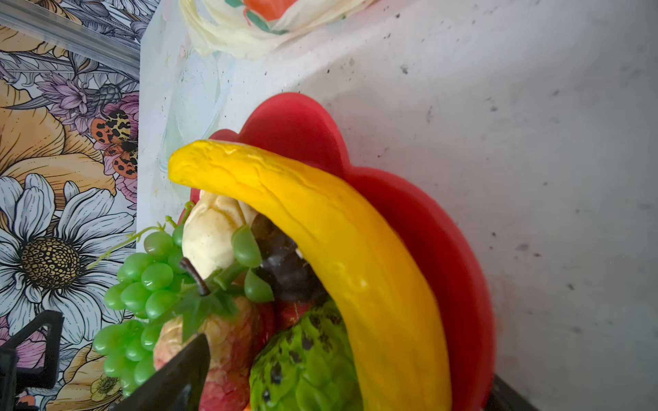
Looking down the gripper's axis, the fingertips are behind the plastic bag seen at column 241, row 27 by 4.9 in.
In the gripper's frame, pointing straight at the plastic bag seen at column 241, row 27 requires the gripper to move up.
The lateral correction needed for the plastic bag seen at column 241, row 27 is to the left.
